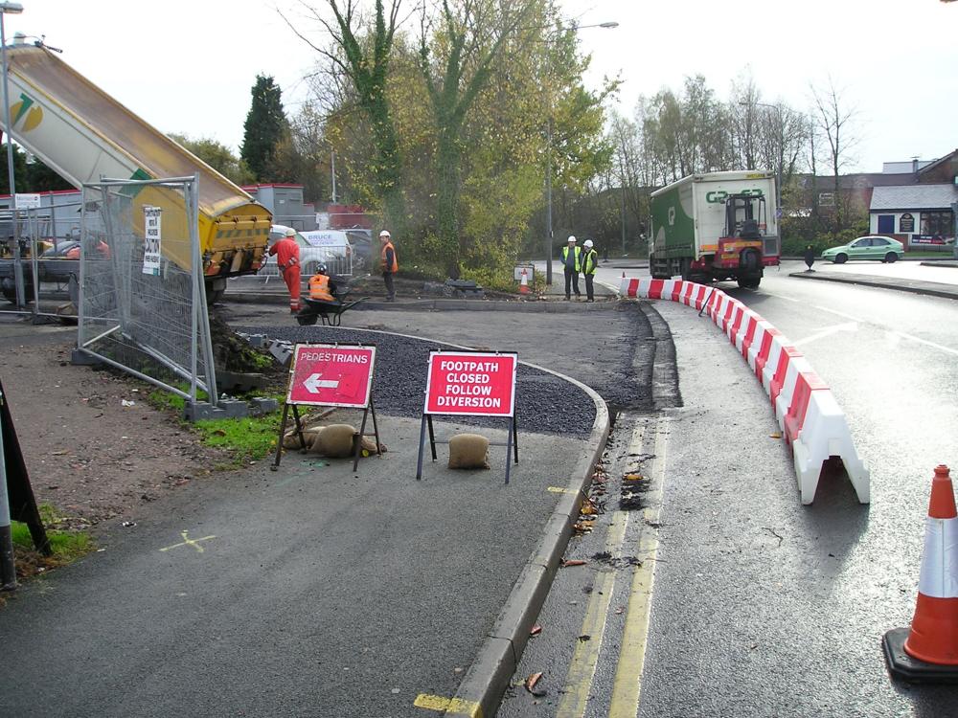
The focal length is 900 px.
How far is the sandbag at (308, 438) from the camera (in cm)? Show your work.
Edges: (286, 433), (324, 428)
Physical span ≈ 35.6 cm
Span in the image = √((324 - 286)² + (433 - 428)²) = 38 px
Distance = focal length × physical span / span in the image = 900 × 35.6 / 38 = 843.2 cm
